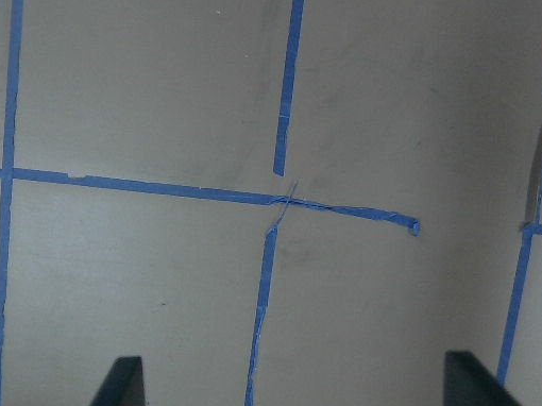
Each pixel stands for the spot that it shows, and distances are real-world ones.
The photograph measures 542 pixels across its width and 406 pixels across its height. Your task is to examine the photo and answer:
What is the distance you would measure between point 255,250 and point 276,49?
0.596ft

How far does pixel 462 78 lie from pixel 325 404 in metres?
0.33

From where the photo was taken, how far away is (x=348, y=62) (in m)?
0.43

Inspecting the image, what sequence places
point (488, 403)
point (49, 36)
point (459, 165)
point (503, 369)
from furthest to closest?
point (503, 369)
point (459, 165)
point (49, 36)
point (488, 403)

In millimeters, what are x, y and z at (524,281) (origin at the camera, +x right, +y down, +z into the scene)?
(237, 73, 472)

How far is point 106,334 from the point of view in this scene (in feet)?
1.52

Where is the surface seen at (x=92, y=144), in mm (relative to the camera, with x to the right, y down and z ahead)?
(-160, -53, 436)

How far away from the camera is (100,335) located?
46.5 cm

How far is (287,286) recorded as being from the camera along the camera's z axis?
0.46m

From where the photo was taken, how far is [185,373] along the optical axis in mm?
474

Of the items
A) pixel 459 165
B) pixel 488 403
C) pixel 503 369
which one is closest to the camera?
pixel 488 403

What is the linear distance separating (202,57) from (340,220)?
0.19m

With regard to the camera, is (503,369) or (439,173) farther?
(503,369)

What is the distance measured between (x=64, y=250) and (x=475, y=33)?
41.7 cm

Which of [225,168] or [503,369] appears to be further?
[503,369]

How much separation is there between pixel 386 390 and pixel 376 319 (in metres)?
0.07

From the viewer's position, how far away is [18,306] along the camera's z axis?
0.46 meters

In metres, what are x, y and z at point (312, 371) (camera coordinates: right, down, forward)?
(0.040, 0.161, 0.478)

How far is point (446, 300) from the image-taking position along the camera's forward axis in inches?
18.60

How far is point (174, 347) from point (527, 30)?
1.409 ft

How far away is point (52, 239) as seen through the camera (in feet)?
1.47

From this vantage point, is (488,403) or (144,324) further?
(144,324)

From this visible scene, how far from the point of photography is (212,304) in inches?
18.27
